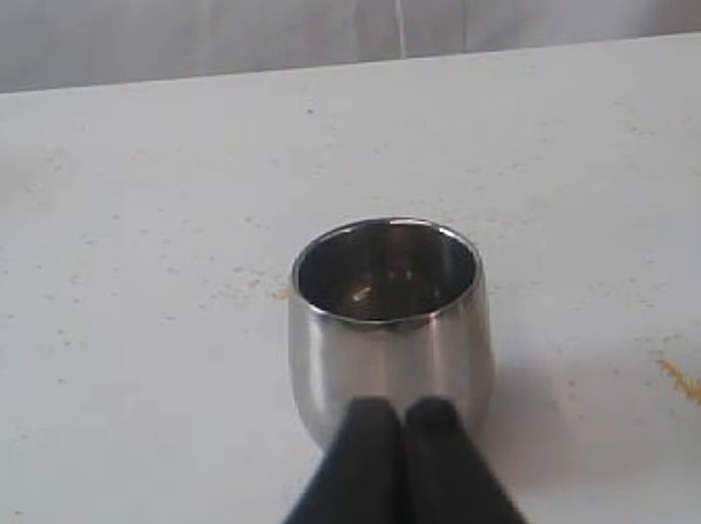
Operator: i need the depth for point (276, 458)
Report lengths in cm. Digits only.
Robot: 38.6
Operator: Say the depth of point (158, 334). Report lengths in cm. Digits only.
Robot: 46.2
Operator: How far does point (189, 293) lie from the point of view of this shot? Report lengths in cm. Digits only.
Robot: 48.8
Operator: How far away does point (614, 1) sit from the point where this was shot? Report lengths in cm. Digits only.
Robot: 76.0
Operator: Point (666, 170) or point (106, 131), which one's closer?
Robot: point (666, 170)
